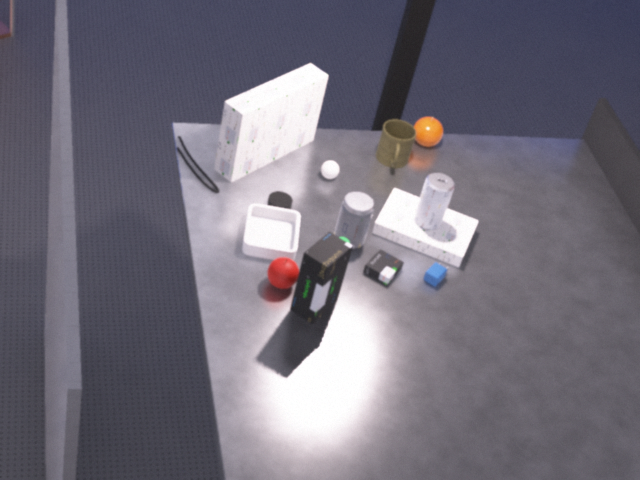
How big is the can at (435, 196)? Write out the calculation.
Physical span ~ 13.2 cm
Opposite edges: (425, 228), (443, 174)
Span in pixels = sqrt((443 - 425)**2 + (228 - 174)**2) = 57 px
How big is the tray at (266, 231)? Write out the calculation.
Physical span ~ 11.8 cm
Opposite edges: (245, 228), (297, 237)
Span in pixels = sqrt((297 - 245)**2 + (237 - 228)**2) = 53 px
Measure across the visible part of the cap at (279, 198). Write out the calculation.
Physical span ~ 5.7 cm
Opposite edges: (268, 197), (292, 201)
Span in pixels = sqrt((292 - 268)**2 + (201 - 197)**2) = 24 px
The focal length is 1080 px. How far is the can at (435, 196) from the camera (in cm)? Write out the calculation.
Depth = focal length * physical span / span in pixels = 1080 * 13.2 / 57 = 250.1 cm
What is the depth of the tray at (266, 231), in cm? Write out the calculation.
Depth = focal length * physical span / span in pixels = 1080 * 11.8 / 53 = 240.5 cm
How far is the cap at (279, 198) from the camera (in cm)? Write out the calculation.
Depth = focal length * physical span / span in pixels = 1080 * 5.7 / 24 = 256.5 cm
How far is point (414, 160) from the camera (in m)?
2.734
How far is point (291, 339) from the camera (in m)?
2.197
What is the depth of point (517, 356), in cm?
228.5
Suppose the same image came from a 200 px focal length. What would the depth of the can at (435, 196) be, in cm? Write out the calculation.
Depth = focal length * physical span / span in pixels = 200 * 13.2 / 57 = 46.3 cm
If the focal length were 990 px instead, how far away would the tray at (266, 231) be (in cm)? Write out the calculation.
Depth = focal length * physical span / span in pixels = 990 * 11.8 / 53 = 220.4 cm
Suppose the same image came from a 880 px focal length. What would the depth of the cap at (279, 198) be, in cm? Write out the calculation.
Depth = focal length * physical span / span in pixels = 880 * 5.7 / 24 = 209.0 cm
